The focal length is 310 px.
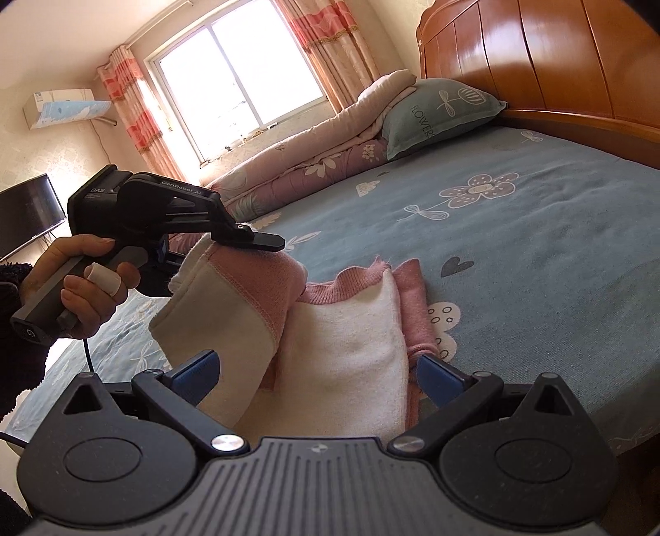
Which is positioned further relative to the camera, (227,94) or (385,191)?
(227,94)

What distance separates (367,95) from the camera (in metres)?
0.933

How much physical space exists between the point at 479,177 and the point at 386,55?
2210mm

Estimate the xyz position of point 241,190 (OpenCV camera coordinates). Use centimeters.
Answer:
(-30.3, -35.7, 112.0)

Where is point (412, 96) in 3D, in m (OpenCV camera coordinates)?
(0.305, -0.620, 0.857)

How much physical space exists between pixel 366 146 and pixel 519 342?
0.936 m

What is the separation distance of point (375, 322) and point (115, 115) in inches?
133.07

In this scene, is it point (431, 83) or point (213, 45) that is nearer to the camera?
point (431, 83)

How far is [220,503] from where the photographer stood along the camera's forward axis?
0.129ft

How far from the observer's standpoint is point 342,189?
895mm

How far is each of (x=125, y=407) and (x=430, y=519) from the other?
0.086m

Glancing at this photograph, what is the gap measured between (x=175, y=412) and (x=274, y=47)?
292.9 cm

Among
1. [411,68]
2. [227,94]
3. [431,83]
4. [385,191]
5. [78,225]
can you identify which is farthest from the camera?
[227,94]

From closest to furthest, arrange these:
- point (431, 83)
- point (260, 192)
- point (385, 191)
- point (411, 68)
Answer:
point (385, 191) → point (431, 83) → point (260, 192) → point (411, 68)

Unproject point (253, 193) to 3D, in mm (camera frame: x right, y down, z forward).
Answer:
(-253, -340, 1115)

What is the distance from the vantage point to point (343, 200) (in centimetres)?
78.6

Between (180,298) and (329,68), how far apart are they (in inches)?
97.24

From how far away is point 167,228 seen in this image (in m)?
0.227

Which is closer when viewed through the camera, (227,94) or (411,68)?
(411,68)

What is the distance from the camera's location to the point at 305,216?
0.820m

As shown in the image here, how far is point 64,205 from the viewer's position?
1.662 metres

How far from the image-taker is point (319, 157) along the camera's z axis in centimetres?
105.5

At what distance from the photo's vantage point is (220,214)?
0.752ft
